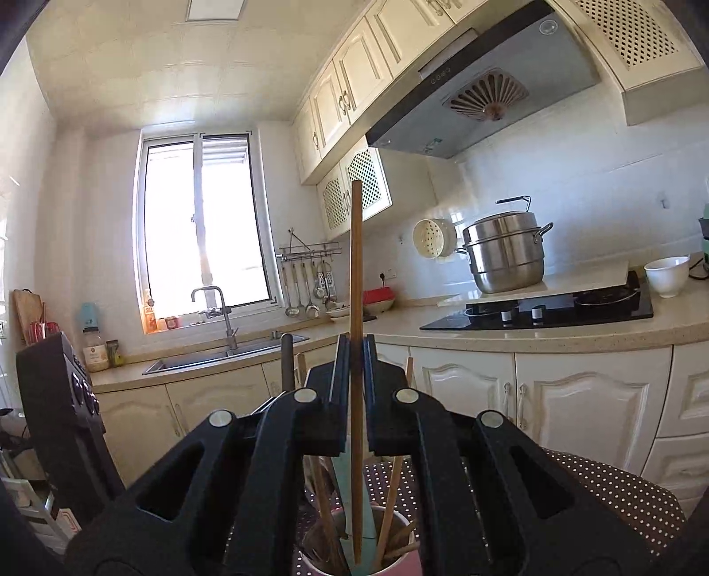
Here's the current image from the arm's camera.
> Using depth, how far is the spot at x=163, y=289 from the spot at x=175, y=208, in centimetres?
56.9 cm.
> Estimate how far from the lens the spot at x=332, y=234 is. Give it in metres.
1.868 m.
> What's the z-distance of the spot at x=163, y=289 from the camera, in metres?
1.439 m.
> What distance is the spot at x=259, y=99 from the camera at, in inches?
62.4 in.
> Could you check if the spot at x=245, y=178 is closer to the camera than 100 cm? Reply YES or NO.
NO.
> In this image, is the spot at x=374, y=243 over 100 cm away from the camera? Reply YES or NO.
YES.
